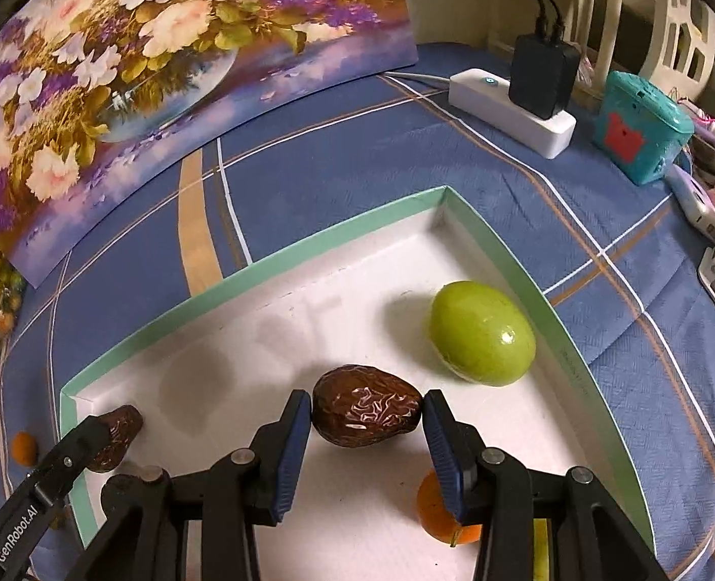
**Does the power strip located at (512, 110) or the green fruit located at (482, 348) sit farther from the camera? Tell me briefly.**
The power strip is the more distant one.

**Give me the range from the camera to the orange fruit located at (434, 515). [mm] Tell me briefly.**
88 mm.

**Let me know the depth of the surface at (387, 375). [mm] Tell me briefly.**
It's 118 mm away.

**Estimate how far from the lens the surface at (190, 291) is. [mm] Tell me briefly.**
Around 183 mm.

